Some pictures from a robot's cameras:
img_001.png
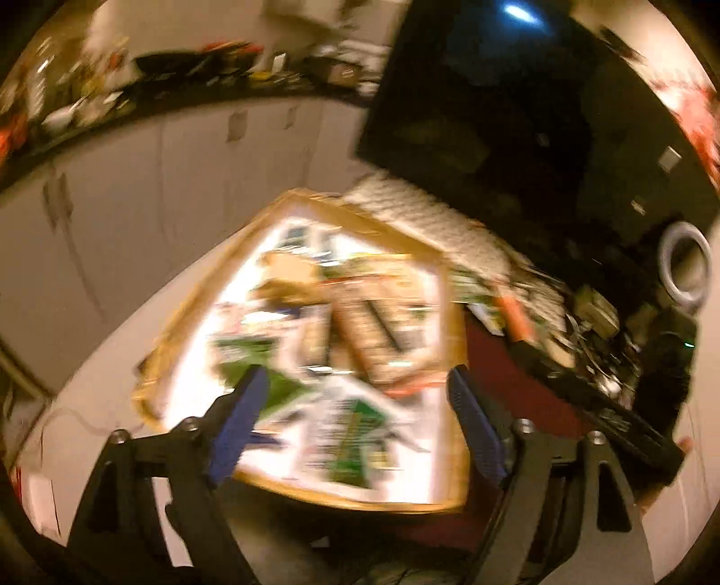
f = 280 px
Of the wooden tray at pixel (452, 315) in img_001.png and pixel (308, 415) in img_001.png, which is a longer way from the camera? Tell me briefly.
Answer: The wooden tray at pixel (452, 315) in img_001.png is the more distant one.
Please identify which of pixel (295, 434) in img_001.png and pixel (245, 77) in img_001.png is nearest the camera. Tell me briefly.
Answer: Pixel (295, 434) in img_001.png.
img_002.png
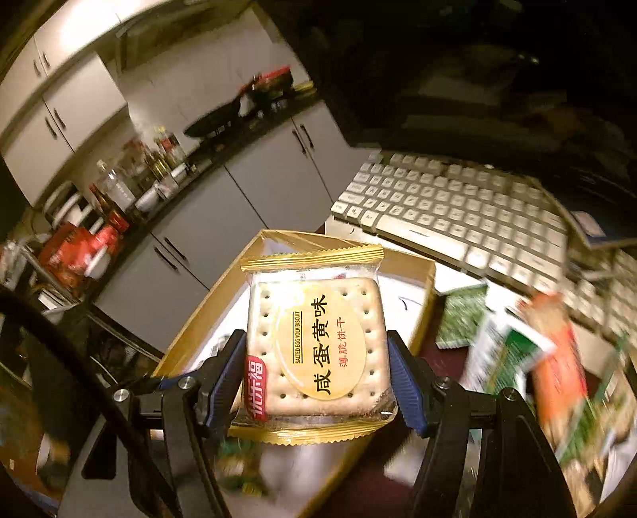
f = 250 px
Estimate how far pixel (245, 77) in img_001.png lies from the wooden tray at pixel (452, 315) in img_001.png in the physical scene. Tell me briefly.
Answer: Roughly 140.0 centimetres.
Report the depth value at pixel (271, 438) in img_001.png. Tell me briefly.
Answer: 17.1 centimetres or so.
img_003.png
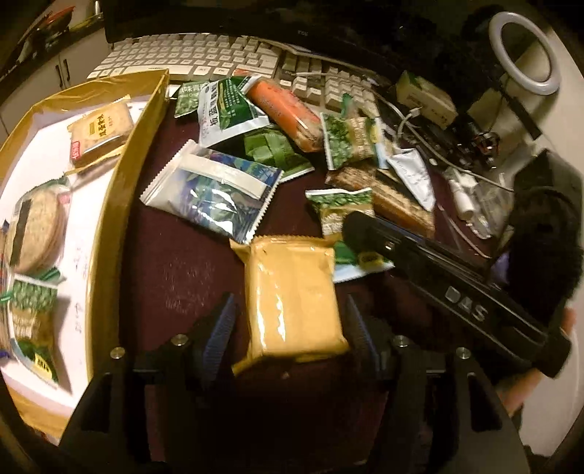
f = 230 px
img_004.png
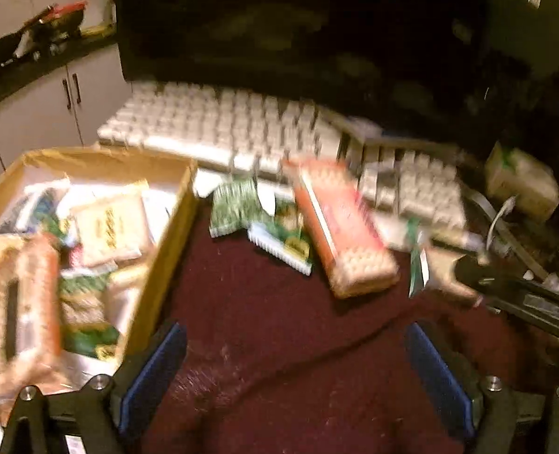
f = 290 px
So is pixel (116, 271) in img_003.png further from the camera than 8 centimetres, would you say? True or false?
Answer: true
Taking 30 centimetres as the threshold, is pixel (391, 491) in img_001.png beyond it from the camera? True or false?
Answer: false
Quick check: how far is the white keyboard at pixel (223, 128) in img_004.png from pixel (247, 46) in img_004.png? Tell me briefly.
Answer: Around 11.1 centimetres.
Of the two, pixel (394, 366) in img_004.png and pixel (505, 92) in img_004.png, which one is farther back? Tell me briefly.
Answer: Pixel (505, 92) in img_004.png is the more distant one.
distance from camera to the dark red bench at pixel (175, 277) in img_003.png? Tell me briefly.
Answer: About 12.4 centimetres.
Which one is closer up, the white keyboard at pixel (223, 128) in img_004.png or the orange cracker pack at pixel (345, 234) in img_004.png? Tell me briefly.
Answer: The nearer one is the orange cracker pack.
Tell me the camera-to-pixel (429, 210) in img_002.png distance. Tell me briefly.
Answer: About 23.1 centimetres.
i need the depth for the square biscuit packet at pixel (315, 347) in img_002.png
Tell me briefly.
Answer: About 9.9 centimetres from the camera.
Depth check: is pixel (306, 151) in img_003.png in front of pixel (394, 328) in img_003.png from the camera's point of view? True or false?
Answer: false
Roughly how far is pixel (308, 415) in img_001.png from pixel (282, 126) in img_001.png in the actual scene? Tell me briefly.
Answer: Best guess: 138.0 centimetres.
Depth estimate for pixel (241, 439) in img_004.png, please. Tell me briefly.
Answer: It's 11.9 centimetres away.
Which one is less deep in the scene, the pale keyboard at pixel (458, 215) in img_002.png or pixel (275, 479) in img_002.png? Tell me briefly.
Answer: Going with pixel (275, 479) in img_002.png.
